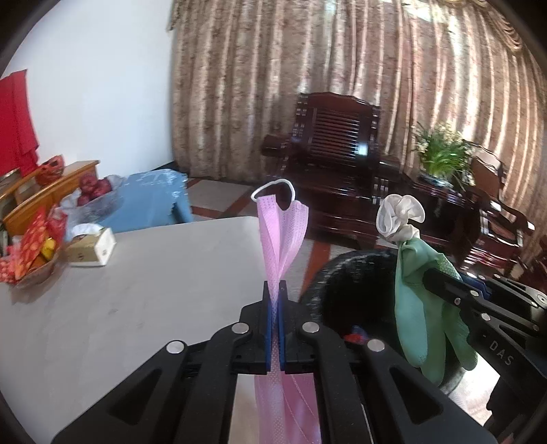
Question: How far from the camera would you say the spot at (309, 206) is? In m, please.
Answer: 1.240 m

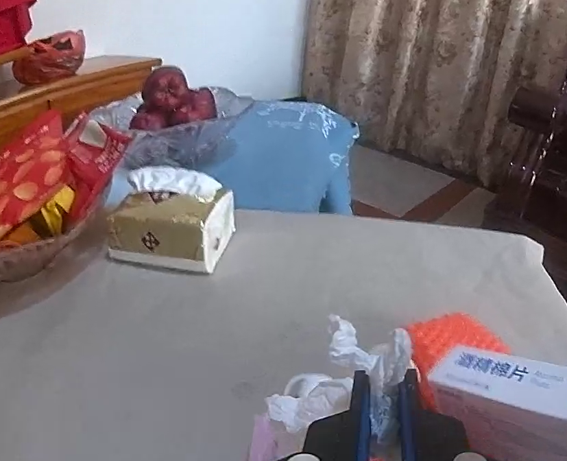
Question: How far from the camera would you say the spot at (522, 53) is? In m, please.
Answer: 1.579 m

